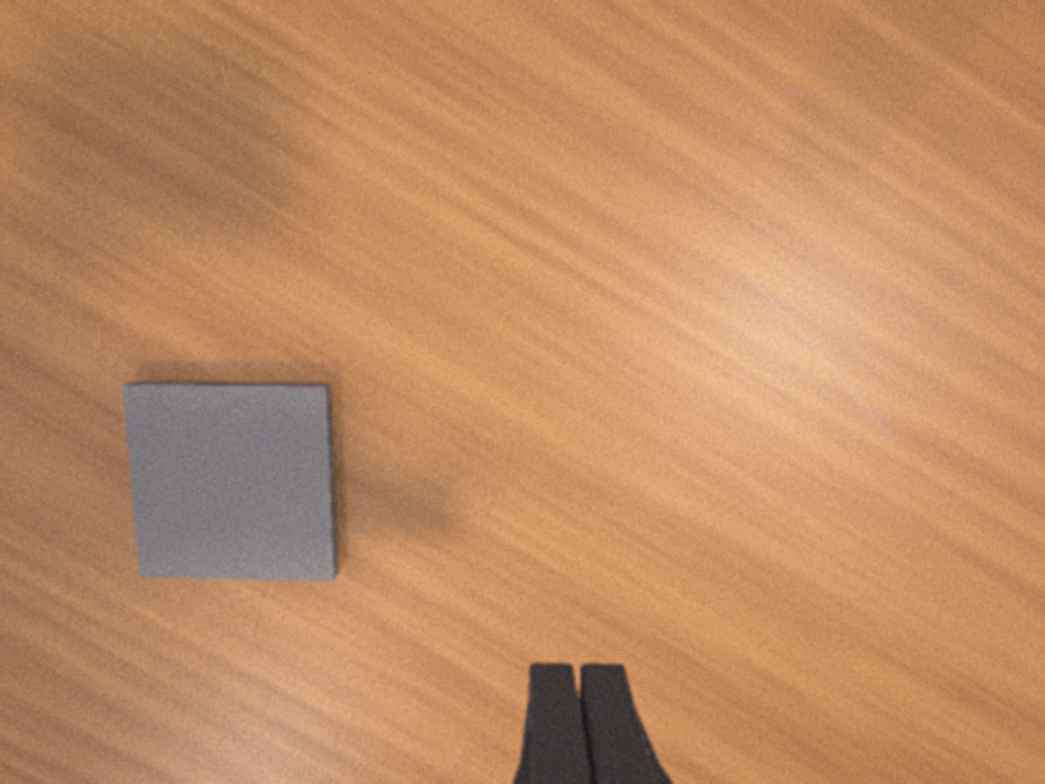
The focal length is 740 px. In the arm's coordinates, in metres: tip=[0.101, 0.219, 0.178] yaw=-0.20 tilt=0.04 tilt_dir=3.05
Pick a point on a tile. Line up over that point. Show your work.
Tile: at (233, 480)
Where the gripper would land: (562, 519)
Offset right in the picture ≈ -0.088 m
Offset up in the picture ≈ 0.011 m
Picture right, in the arm's axes = (cos(yaw), sin(yaw)) = (cos(-0.20), sin(-0.20)) = (0.980, -0.199)
Picture up, in the arm's axes = (-sin(yaw), cos(yaw)) = (0.199, 0.980)
Move = offset right · picture right + offset up · picture up = -0.088 · (0.980, -0.199) + 0.011 · (0.199, 0.980) = (-0.084, 0.028) m
New position = tip + move = (0.101, 0.219) + (-0.084, 0.028) = (0.017, 0.247) m
Length of the move = √((-0.084)² + 0.028²) = 0.089 m
Lined up before moving (within 0.02 m)? 0.089 ≥ 0.02, so no
